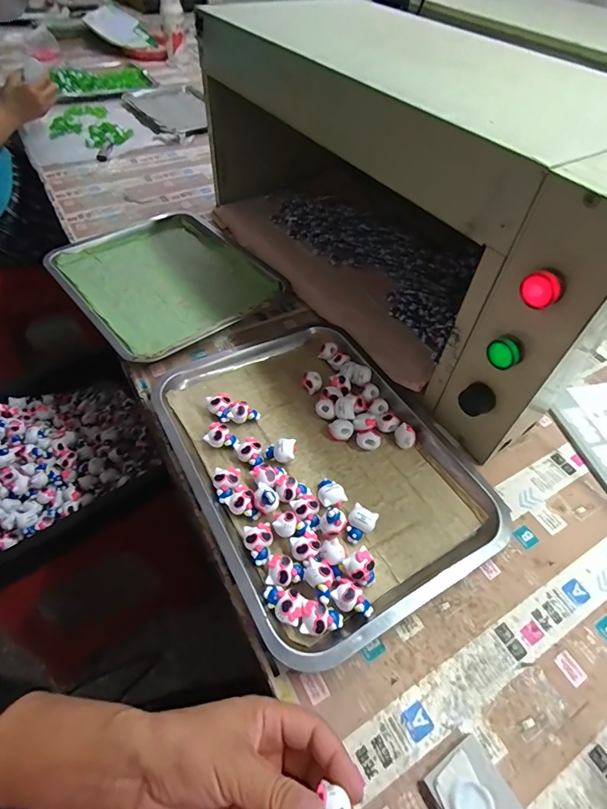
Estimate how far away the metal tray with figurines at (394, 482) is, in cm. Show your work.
Edges: (206, 355), (394, 628)
Actual span ≈ 35.3 cm
Span in pixels = √((394 - 206)² + (628 - 355)²) = 331 px
Focal length ≈ 430 px
Distance = focal length · actual span / span in pixels = 430 · 35.3 / 331 = 45.9 cm
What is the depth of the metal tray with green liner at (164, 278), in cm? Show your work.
Edges: (44, 261), (283, 289)
Actual span ≈ 37.4 cm
Span in pixels = √((283 - 44)² + (289 - 261)²) = 241 px
Distance = focal length · actual span / span in pixels = 430 · 37.4 / 241 = 66.7 cm
